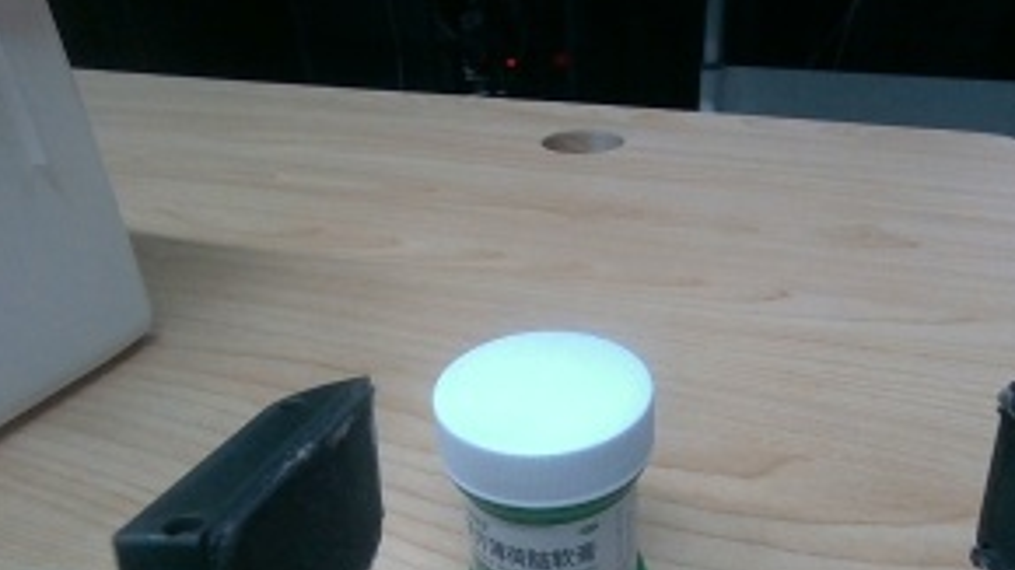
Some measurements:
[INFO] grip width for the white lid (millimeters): 37
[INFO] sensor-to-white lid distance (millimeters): 136
